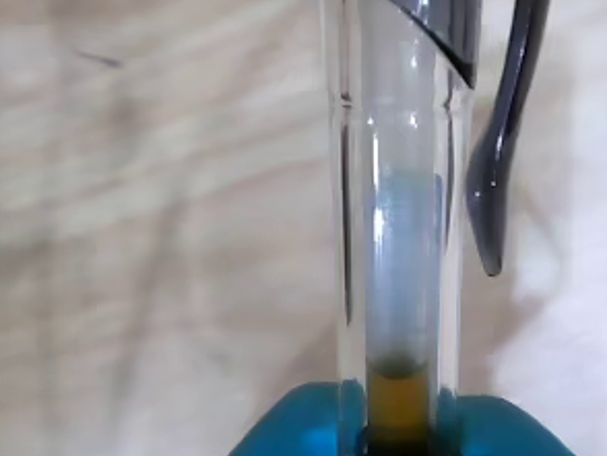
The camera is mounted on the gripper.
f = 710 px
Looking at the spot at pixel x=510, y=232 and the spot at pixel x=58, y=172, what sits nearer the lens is the spot at pixel x=510, y=232.
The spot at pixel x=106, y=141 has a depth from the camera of 18.6 centimeters.
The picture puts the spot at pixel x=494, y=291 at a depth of 15.9 centimeters.
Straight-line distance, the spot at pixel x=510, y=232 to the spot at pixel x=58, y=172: 11.6 centimeters.
